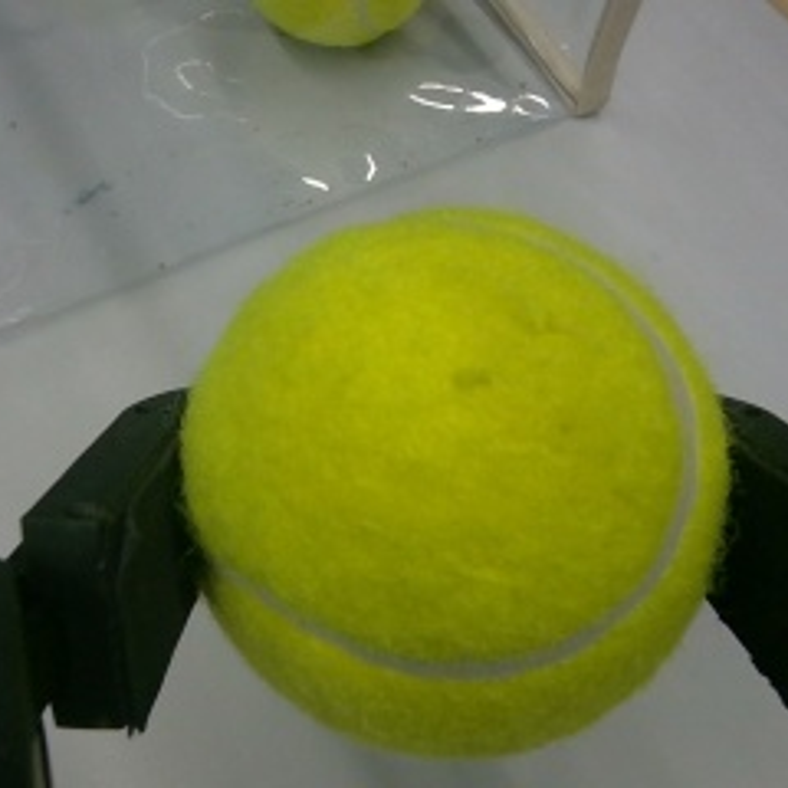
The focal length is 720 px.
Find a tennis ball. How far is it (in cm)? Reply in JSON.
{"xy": [454, 467], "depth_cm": 7.2}
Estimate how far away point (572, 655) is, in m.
0.07
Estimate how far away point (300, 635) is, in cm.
7.2
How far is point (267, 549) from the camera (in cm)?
7.4
